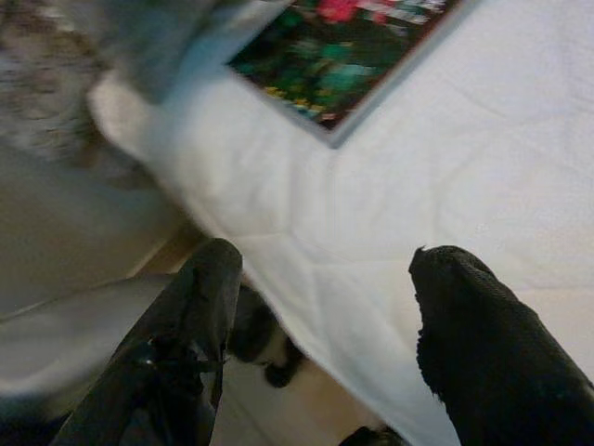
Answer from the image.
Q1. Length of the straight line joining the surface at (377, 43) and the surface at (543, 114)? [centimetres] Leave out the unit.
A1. 12.2

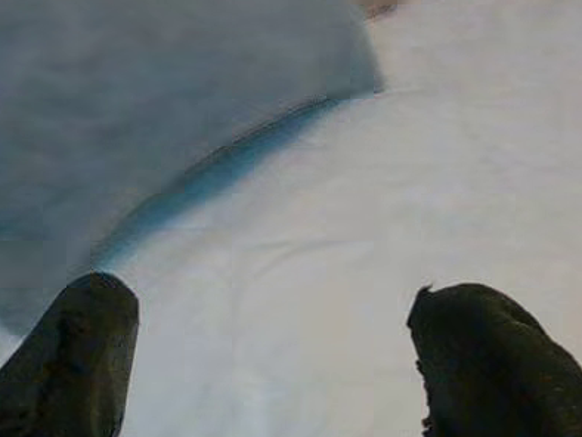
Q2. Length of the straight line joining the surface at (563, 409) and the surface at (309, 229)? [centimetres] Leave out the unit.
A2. 33.9

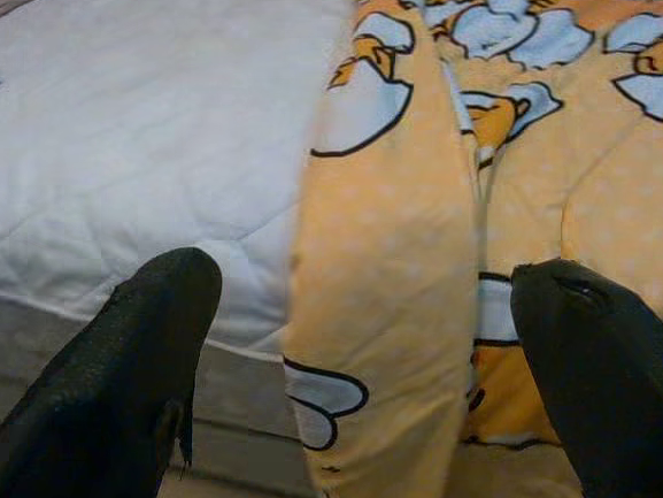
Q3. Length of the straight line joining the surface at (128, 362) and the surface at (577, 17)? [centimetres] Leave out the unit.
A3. 65.5

